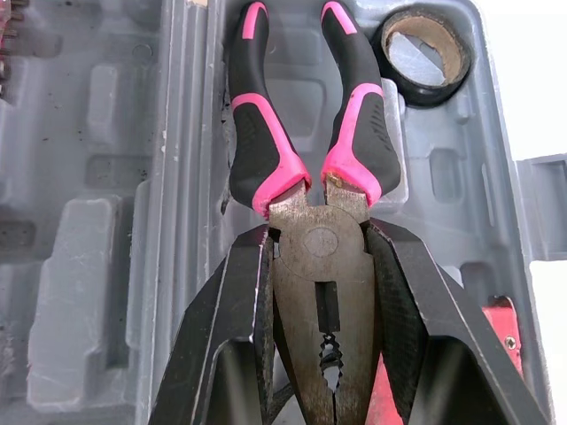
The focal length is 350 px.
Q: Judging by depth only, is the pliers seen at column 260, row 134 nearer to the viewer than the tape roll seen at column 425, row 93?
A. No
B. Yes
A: B.
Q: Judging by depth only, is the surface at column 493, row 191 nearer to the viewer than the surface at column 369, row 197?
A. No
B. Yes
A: A.
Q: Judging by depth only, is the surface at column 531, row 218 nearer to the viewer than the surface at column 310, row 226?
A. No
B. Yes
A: A.
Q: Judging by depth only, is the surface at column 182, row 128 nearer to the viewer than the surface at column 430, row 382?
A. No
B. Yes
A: A.
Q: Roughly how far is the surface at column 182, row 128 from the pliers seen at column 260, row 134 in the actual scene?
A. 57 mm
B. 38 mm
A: B.
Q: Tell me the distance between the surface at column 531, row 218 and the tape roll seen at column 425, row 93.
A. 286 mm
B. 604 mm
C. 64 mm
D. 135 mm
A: C.
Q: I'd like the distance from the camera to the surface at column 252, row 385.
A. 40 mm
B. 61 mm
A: B.
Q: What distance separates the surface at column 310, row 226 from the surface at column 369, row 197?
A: 19 mm
